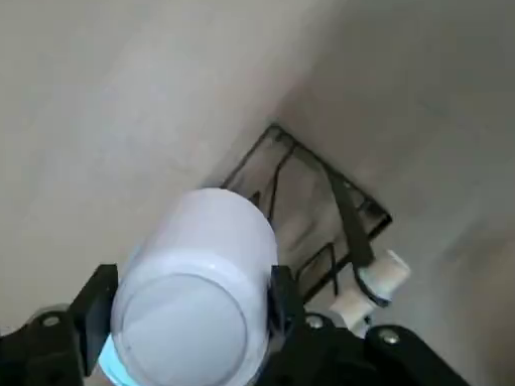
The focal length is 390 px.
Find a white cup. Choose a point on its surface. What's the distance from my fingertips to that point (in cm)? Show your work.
Where the fingertips would meet: at (195, 281), depth ~ 15.6 cm
White cup: at (188, 310), depth ~ 13.3 cm
Forward = object depth - fingertip depth = 13.3 - 15.6 = -2.3 cm
Right of the fingertips ~ -0.1 cm
Down from the fingertips ~ 0.3 cm
Straight-line distance = sqrt(forward**2 + right**2 + down**2) = sqrt((-2.3)**2 + (-0.1)**2 + 0.3**2) = 2.3 cm
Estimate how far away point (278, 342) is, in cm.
12.4
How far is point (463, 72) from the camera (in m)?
0.305
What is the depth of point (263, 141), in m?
0.341
